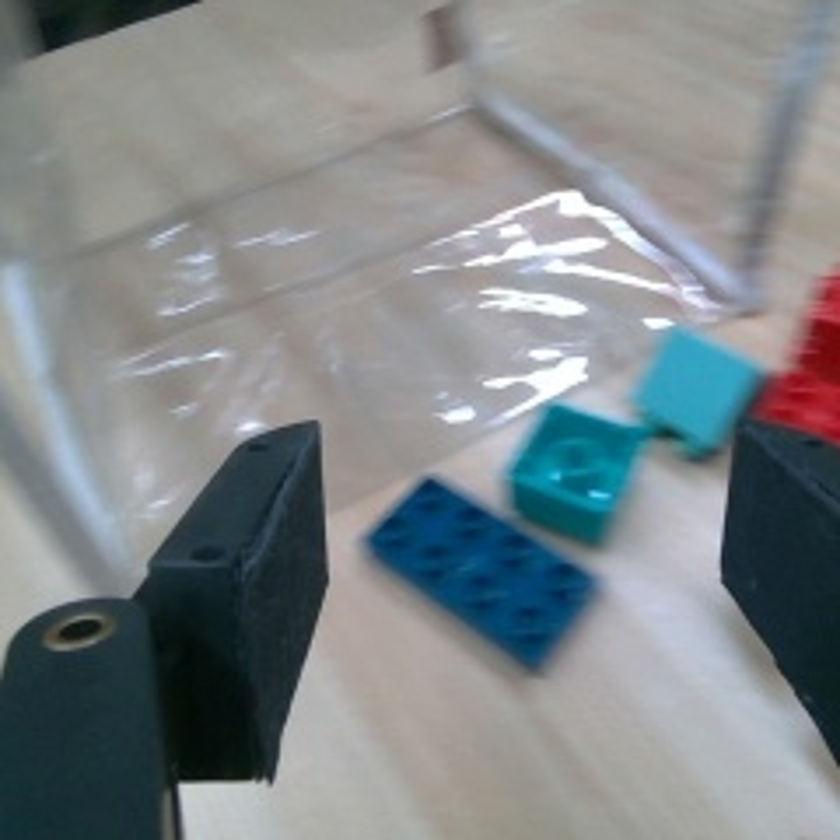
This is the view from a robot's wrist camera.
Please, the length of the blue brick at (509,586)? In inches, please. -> 2.3
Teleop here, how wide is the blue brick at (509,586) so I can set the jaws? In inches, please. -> 1.2
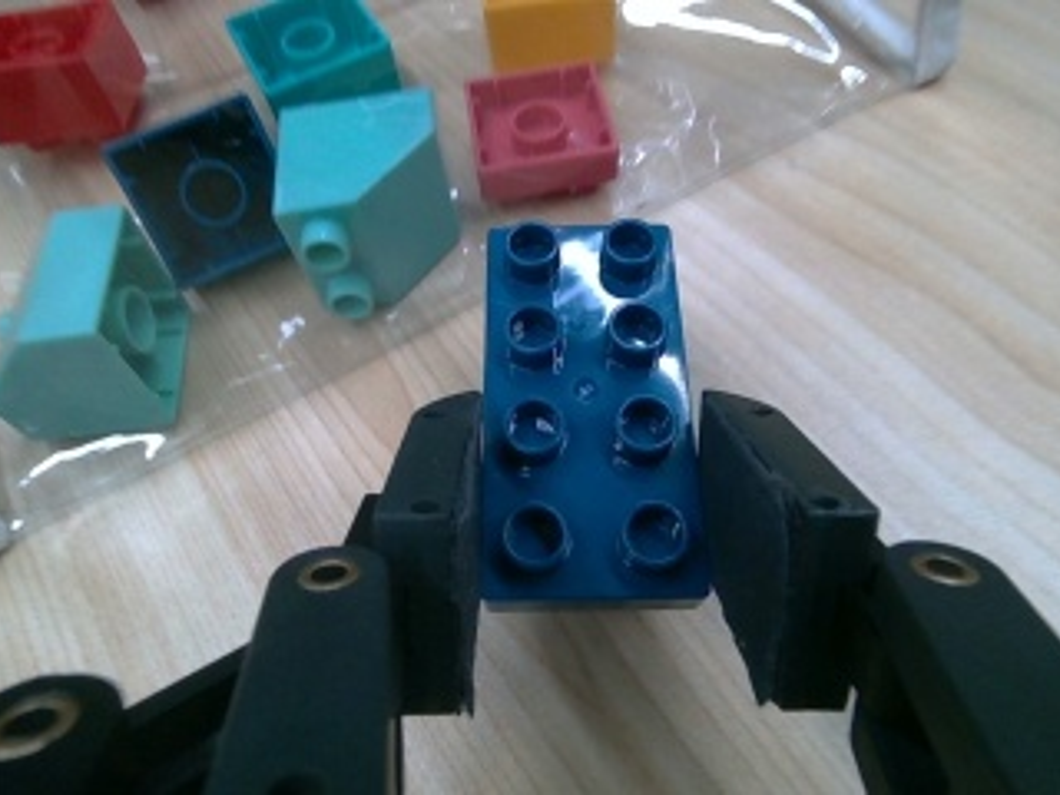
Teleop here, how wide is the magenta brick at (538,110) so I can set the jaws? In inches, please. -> 1.2
